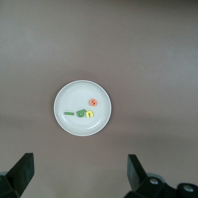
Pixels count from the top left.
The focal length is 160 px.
Query: I'd like the distance from the camera to the beige plate located at x=75, y=93. Tell me briefly.
Result: It's 56.1 cm away.
Query: Please compute the straight-line distance between point x=43, y=182 and the beige plate located at x=75, y=93. Tell me briefly.
Result: They're about 38.4 cm apart.
Query: Depth reading at point x=43, y=182? Tell me briefly.
Result: Roughly 61.9 cm.
Query: How far into the scene is point x=53, y=100, counting from the camera? Tell me briefly.
Result: About 56.8 cm from the camera.
Query: Work out how far point x=188, y=142 is from the camera's viewpoint. Tell me briefly.
Result: About 61.5 cm.
